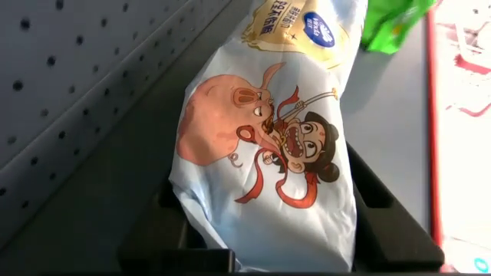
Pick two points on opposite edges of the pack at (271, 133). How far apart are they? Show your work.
Actual span ≈ 6.8 cm
Edge pixels: (178, 129), (344, 137)
Apparent span = sqrt((344 - 178)^2 + (137 - 129)^2) = 166 px
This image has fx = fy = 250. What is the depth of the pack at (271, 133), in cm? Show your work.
Depth = focal length * actual span / apparent span = 250 * 6.8 / 166 = 10.2 cm
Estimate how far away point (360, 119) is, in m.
0.26
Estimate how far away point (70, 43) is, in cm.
17.9
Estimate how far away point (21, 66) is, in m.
0.15
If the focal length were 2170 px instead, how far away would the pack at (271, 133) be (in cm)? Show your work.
Depth = focal length * actual span / apparent span = 2170 * 6.8 / 166 = 88.9 cm
